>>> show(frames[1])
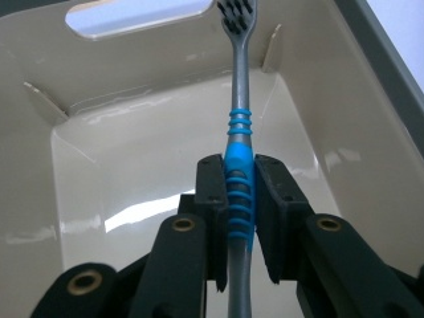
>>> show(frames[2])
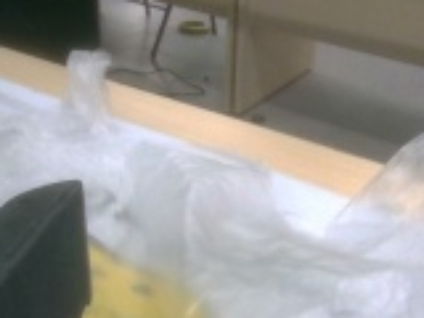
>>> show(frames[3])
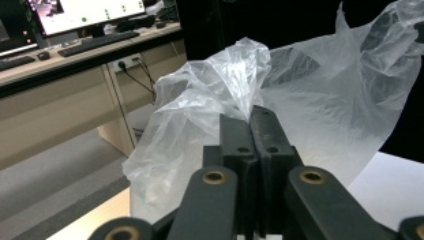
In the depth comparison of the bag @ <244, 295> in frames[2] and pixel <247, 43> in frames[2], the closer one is the bag @ <244, 295> in frames[2].
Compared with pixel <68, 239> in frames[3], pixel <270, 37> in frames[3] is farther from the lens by 0.858 m.
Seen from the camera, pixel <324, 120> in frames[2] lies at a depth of 2.017 m.
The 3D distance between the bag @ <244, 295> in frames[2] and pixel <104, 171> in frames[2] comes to 0.171 m.
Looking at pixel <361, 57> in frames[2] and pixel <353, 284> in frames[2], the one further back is pixel <361, 57> in frames[2].
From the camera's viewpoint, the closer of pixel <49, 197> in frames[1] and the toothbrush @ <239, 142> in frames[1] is the toothbrush @ <239, 142> in frames[1].
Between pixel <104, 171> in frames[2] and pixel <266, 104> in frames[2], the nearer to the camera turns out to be pixel <104, 171> in frames[2].
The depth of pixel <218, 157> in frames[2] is 0.507 m.
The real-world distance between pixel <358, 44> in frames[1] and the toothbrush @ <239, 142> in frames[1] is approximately 0.077 m.
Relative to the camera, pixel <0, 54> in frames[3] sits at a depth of 1.623 m.
